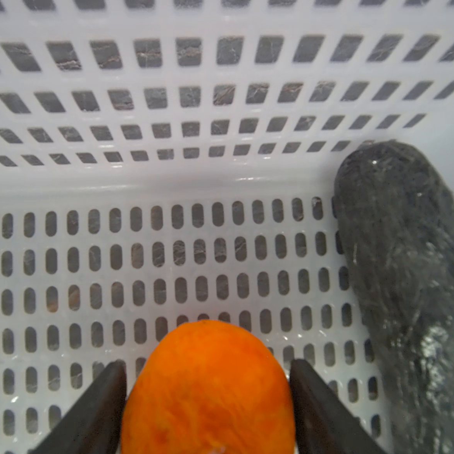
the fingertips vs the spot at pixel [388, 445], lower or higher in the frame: higher
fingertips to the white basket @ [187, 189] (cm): 7.2
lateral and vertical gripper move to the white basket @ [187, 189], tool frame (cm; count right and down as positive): -0.5, -5.0
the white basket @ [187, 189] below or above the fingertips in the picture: above
